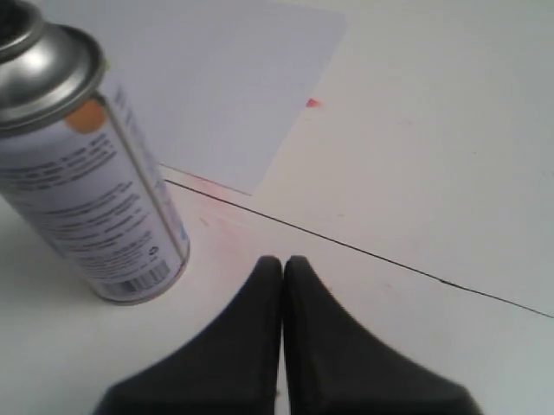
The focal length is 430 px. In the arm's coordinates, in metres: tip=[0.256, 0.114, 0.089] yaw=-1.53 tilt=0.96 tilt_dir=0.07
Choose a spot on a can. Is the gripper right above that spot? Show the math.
Can: pixel (86, 181)
Where the gripper would land: (283, 386)
Offset right in the picture ≈ -0.071 m
Offset up in the picture ≈ 0.051 m
Picture right, in the arm's axes = (cos(yaw), sin(yaw)) = (cos(-1.53), sin(-1.53)) = (0.041, -0.999)
Picture up, in the arm's axes = (-sin(yaw), cos(yaw)) = (0.999, 0.041)
Move = offset right × picture right + offset up × picture up = -0.071 × (0.041, -0.999) + 0.051 × (0.999, 0.041) = (0.048, 0.073) m
New position = tip + move = (0.256, 0.114) + (0.048, 0.073) = (0.304, 0.187) m
Length of the move = √(0.048² + 0.073²) = 0.087 m
Lined up (within 0.02 m)? 0.087 ≥ 0.02, so no
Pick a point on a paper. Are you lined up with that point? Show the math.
Paper: pixel (216, 86)
Where the gripper would land: (283, 386)
Offset right in the picture ≈ -0.052 m
Offset up in the picture ≈ 0.224 m
Picture right, in the arm's axes = (cos(yaw), sin(yaw)) = (cos(-1.53), sin(-1.53)) = (0.041, -0.999)
Picture up, in the arm's axes = (-sin(yaw), cos(yaw)) = (0.999, 0.041)
Move = offset right × picture right + offset up × picture up = -0.052 × (0.041, -0.999) + 0.224 × (0.999, 0.041) = (0.222, 0.061) m
New position = tip + move = (0.256, 0.114) + (0.222, 0.061) = (0.478, 0.175) m
Length of the move = √(0.222² + 0.061²) = 0.230 m
Lined up (within 0.02 m)? 0.230 ≥ 0.02, so no
